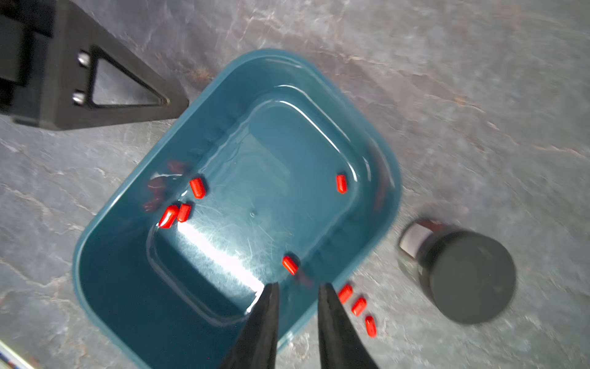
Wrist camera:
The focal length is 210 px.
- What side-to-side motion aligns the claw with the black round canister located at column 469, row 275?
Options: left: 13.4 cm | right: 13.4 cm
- right: 13.4 cm
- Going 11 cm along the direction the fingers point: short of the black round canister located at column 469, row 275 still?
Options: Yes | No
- No
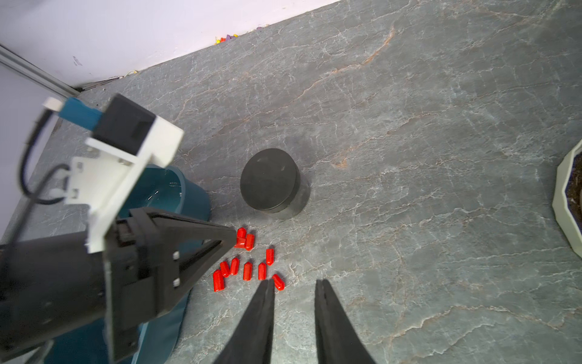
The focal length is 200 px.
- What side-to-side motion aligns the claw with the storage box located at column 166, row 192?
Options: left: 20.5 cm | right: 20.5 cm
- left: 20.5 cm
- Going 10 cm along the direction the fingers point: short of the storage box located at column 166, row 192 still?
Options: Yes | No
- Yes
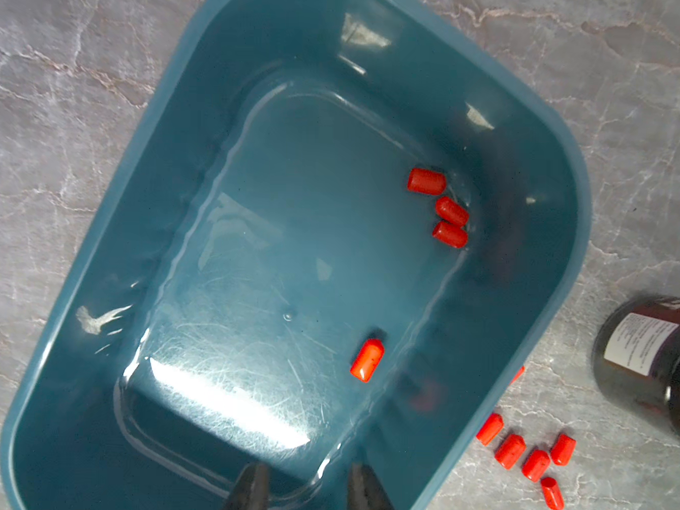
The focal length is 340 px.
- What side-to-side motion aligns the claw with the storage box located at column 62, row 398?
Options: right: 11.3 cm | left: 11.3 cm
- left: 11.3 cm
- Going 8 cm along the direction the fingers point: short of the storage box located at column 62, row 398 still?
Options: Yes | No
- No
